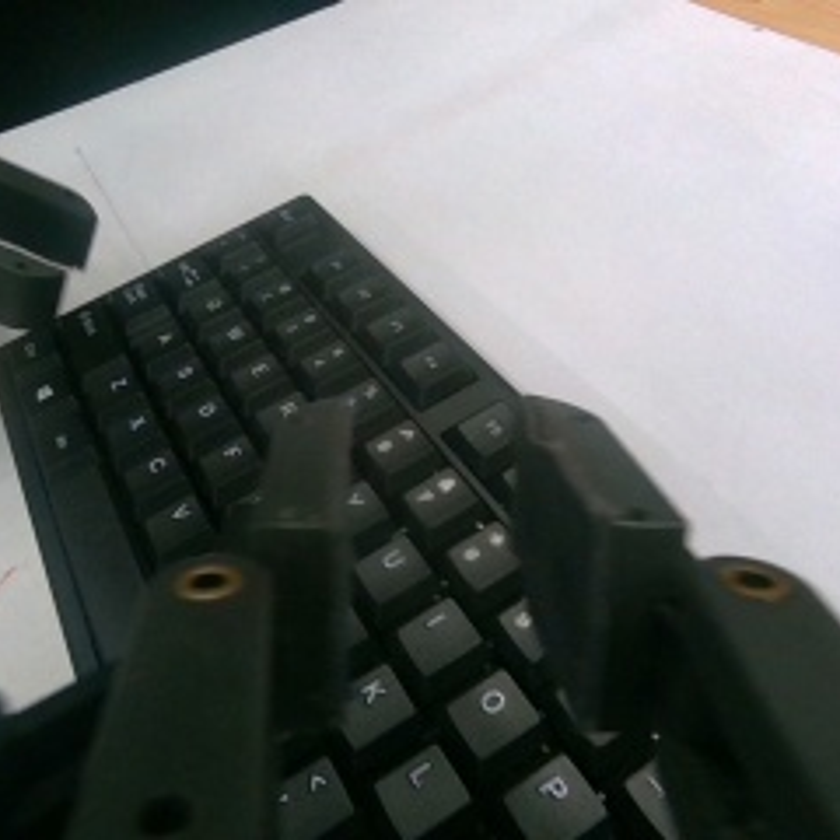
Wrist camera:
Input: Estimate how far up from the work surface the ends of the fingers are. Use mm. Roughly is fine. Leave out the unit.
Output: 80
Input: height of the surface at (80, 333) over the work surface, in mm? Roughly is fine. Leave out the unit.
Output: 18
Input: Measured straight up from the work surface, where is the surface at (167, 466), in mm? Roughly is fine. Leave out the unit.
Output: 19
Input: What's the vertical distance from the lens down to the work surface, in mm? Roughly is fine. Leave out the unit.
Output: 170
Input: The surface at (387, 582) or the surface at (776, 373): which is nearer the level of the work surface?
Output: surface at (776, 373)
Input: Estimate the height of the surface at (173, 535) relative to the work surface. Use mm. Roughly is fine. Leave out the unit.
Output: 20
